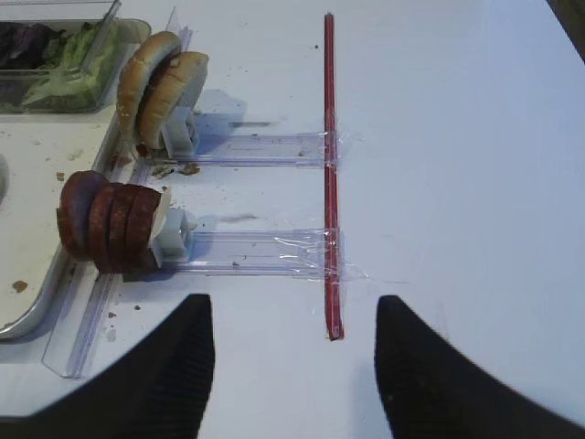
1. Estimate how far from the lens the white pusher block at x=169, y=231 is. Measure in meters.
approx. 0.309 m
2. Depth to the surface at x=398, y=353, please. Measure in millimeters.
approx. 96 mm
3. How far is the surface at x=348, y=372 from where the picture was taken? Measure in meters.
approx. 0.284 m
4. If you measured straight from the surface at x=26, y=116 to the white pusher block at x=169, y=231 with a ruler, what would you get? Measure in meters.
approx. 0.242 m
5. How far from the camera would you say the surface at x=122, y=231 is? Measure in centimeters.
approx. 29.0 cm
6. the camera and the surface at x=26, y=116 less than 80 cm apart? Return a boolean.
true
